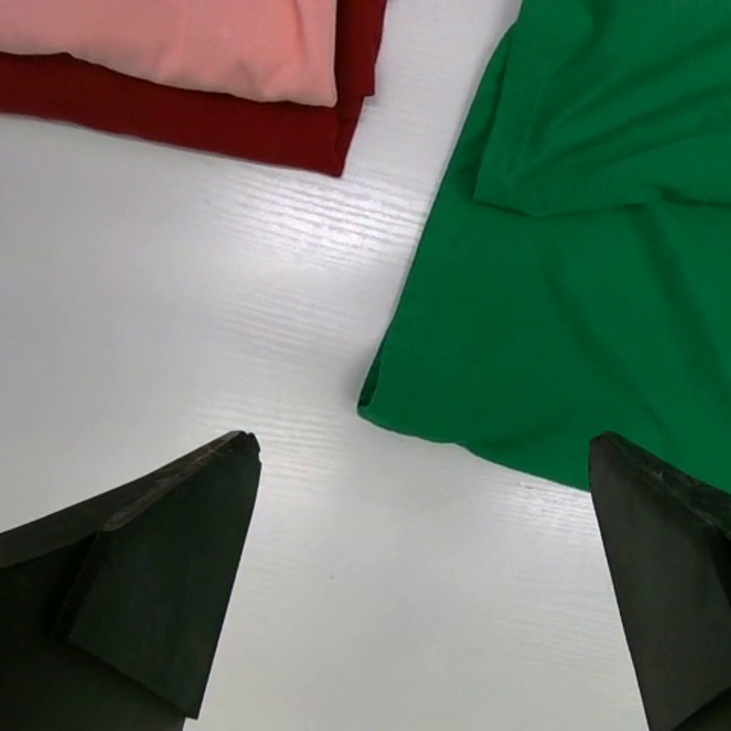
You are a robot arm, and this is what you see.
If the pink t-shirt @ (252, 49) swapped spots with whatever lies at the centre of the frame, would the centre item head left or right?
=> Left
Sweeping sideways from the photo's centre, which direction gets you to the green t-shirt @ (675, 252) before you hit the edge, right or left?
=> Right
